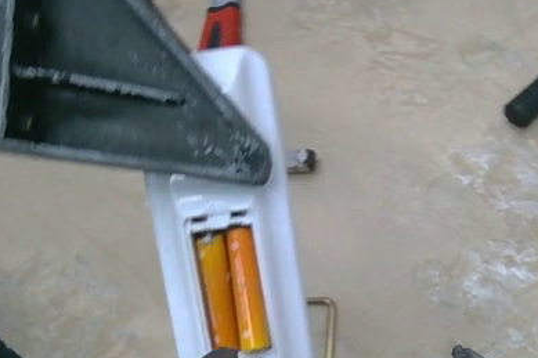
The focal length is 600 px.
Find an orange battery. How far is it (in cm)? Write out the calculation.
Pixel: (239, 237)
Endpoints: (238, 226), (256, 351)
Apparent span = √((256 − 238)² + (351 − 226)²) = 126 px
Real span ≈ 4.3 cm
Distance = focal length × real span / apparent span = 600 × 4.3 / 126 = 20.5 cm
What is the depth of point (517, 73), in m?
0.397
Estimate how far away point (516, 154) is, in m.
0.376
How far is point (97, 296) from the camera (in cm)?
43.7
